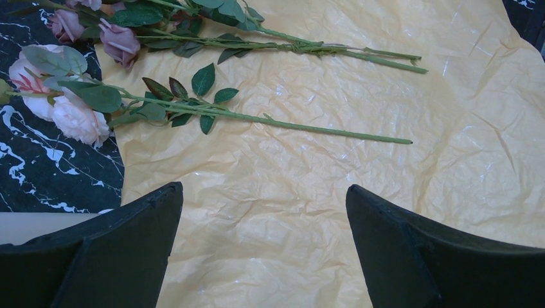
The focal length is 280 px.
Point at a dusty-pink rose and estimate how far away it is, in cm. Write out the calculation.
Location: (118, 38)
Edges: (110, 56), (123, 27)
Size in the image = √((123 - 110)² + (56 - 27)²) = 32 px
Actual size ≈ 3.4 cm
Depth = focal length · actual size / size in the image = 280 · 3.4 / 32 = 29.8 cm
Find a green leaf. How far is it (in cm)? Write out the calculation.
Location: (203, 79)
Edges: (193, 90), (214, 69)
Size in the image = √((214 - 193)² + (90 - 69)²) = 30 px
Actual size ≈ 3.7 cm
Depth = focal length · actual size / size in the image = 280 · 3.7 / 30 = 34.5 cm
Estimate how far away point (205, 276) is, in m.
0.296
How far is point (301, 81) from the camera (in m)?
0.350
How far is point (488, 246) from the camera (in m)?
0.066
